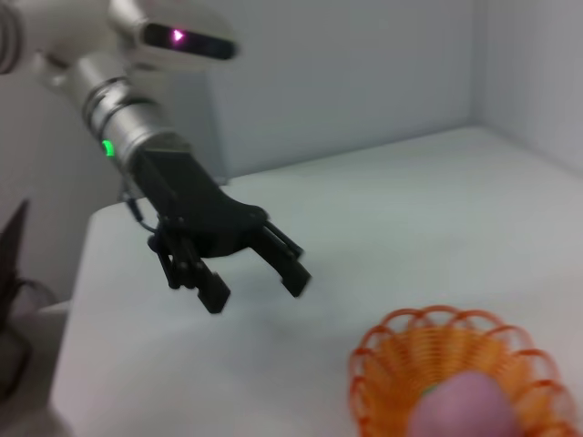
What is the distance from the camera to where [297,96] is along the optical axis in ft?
2.808

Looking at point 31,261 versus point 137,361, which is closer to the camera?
point 137,361

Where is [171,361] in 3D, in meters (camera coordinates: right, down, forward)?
(-0.113, 0.128, 0.497)

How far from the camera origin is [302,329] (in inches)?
20.05

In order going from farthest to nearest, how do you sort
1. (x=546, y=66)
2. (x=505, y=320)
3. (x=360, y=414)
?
(x=546, y=66)
(x=505, y=320)
(x=360, y=414)

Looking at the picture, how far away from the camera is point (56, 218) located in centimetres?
109.9

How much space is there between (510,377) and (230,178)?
1.924ft

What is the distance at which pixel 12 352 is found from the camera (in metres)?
0.950

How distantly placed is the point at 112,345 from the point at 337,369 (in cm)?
22.3

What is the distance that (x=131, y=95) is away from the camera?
42.2 cm

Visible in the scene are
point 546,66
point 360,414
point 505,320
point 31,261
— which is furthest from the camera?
point 31,261

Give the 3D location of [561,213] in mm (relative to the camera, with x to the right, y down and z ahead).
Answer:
(296, -7, 625)

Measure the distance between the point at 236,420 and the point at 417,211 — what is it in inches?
14.23

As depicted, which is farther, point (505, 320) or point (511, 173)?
point (511, 173)

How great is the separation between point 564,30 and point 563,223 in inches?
9.83

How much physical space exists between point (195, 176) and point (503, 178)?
1.577ft

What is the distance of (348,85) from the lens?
866mm

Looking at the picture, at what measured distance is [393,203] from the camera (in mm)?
712

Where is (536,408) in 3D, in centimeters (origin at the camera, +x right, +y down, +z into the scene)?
(15.1, 12.0, 35.3)

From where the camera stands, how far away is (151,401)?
1.497ft

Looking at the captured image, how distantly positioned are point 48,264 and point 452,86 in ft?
2.795

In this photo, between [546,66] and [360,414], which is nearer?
[360,414]

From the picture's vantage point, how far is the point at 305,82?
2.784 feet
